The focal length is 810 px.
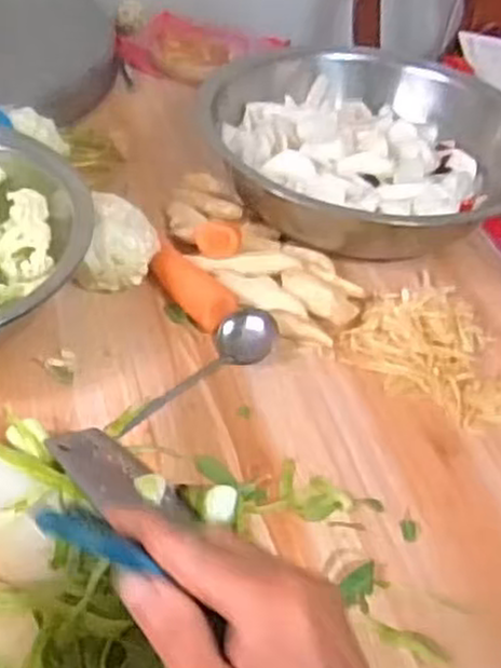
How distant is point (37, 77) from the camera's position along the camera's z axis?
0.982 metres

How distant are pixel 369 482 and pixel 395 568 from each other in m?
0.072

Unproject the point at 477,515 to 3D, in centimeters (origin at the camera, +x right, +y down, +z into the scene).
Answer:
(16.1, 13.4, 61.2)

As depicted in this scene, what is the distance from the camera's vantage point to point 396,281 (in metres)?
0.793

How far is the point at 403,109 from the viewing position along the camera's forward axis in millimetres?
888

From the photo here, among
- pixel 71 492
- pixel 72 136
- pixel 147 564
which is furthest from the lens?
pixel 72 136

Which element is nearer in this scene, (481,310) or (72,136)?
(481,310)

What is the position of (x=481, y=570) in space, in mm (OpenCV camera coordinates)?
(155, 164, 574)

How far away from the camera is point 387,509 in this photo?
0.605 metres

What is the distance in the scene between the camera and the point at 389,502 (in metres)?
0.612

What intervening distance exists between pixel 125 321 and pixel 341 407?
7.88 inches

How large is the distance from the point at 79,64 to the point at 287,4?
0.331 metres

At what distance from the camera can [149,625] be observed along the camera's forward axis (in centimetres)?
30.1

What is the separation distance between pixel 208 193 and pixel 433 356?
0.281 metres

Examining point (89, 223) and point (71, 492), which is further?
point (89, 223)

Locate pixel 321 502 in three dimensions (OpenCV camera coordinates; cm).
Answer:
(4.9, 12.3, 59.3)

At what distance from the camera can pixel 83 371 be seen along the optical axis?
65.9 centimetres

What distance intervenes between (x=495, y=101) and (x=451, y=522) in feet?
1.500

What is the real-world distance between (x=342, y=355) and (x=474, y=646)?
0.864ft

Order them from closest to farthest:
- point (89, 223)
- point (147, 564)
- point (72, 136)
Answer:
1. point (147, 564)
2. point (89, 223)
3. point (72, 136)

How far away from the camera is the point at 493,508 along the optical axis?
2.023 feet

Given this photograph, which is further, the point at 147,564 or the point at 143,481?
the point at 143,481

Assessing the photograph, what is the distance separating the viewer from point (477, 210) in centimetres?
79.4
